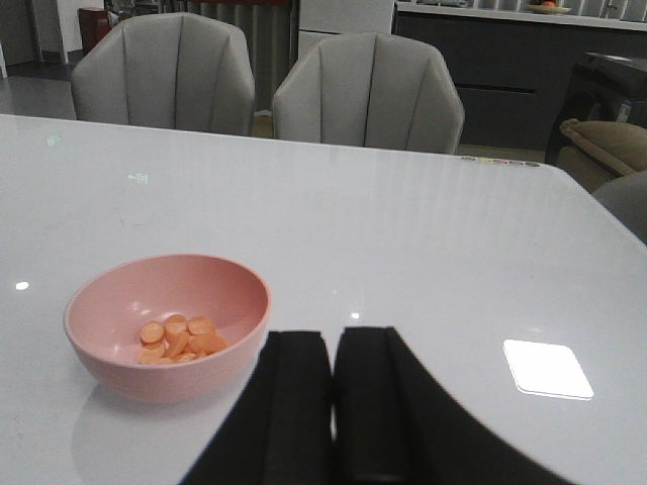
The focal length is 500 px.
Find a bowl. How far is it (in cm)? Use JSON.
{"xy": [145, 290], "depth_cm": 38.4}
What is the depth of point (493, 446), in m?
0.074
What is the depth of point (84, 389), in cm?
34.4
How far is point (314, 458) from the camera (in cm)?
7.7
